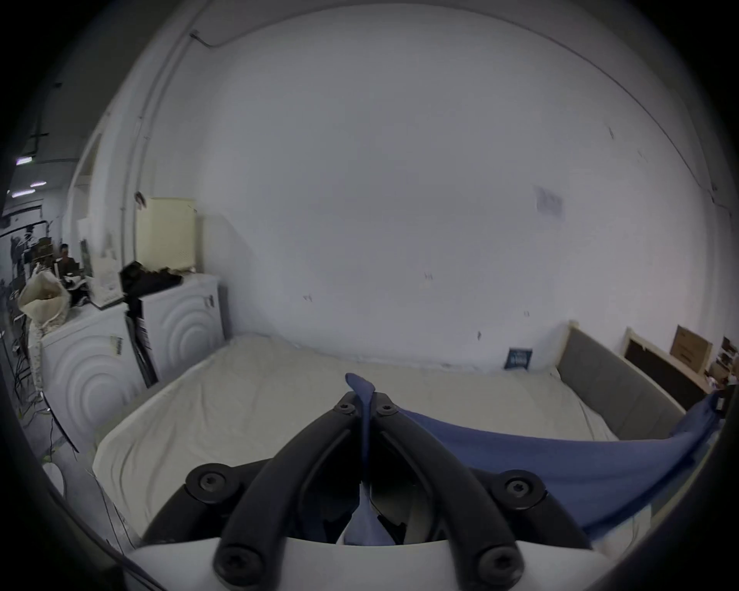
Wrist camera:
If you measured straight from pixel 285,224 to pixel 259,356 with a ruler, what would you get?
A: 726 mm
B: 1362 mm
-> A
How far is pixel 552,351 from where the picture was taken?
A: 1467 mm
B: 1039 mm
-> B
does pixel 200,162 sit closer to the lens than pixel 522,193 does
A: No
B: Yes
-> A
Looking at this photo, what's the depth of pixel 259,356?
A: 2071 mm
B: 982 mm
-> B
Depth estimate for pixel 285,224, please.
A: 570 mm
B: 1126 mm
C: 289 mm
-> B
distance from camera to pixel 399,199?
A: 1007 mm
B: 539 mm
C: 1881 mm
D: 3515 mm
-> A
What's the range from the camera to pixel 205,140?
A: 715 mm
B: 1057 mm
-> B
